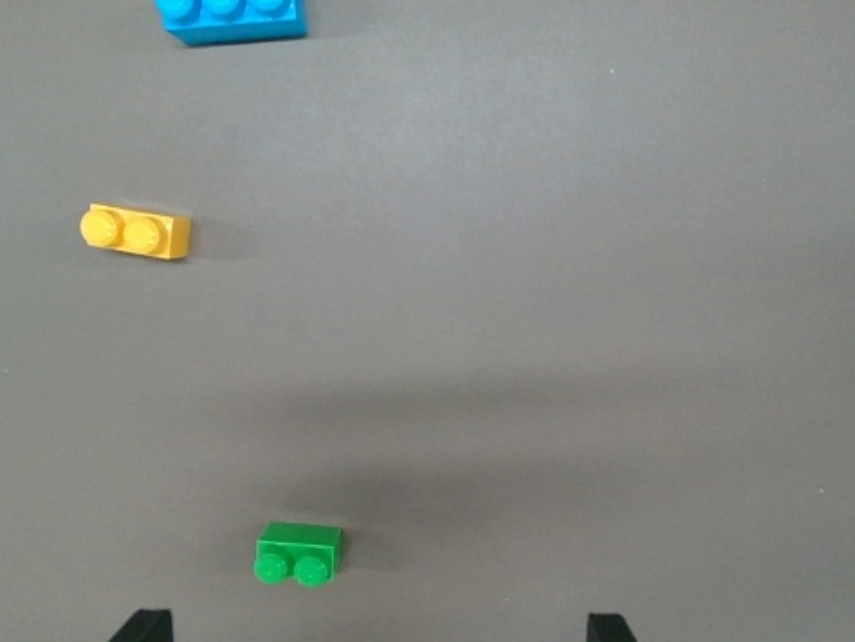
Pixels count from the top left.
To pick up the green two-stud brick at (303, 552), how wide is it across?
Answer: 6.7 cm
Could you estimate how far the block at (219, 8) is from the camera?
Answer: 47.0 cm
